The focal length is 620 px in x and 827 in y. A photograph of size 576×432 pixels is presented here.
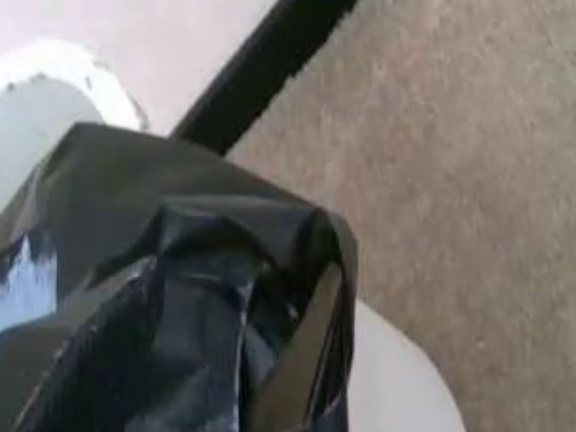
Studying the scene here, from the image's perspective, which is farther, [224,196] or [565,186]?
[565,186]

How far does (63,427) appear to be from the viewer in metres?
0.089

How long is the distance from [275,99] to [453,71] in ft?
0.592

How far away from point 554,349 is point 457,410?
6.5 cm

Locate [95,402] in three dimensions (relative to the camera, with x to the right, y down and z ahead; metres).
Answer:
(-0.029, 0.022, 0.097)

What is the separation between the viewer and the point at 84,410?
94 millimetres

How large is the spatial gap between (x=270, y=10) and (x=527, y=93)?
225 mm

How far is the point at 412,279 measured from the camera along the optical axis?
1.412 feet

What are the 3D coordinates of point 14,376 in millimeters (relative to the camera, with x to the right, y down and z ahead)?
(-37, 17, 89)

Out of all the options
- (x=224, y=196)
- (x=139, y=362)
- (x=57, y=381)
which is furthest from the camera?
(x=224, y=196)

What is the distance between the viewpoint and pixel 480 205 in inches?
16.05

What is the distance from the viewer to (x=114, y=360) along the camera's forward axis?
104mm

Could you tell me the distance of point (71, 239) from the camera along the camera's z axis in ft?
0.473

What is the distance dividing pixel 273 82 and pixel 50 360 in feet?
1.581

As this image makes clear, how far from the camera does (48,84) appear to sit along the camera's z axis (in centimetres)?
25.4

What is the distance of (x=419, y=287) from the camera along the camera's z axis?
1.391ft

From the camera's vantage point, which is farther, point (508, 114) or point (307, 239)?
point (508, 114)
